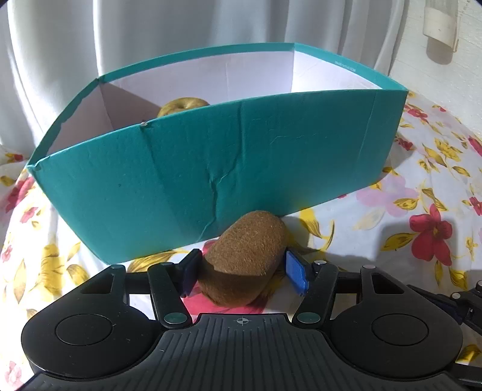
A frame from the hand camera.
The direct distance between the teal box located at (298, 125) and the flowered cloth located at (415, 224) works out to 6 inches.
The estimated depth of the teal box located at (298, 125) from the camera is 5 inches.
